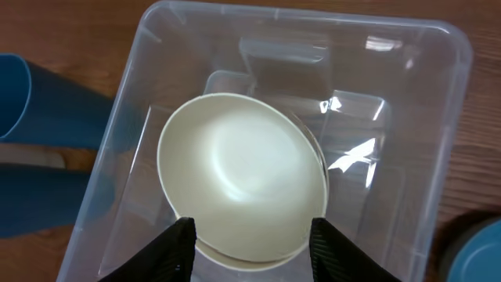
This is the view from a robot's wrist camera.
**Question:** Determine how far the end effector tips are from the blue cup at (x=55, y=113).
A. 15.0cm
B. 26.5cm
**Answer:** B

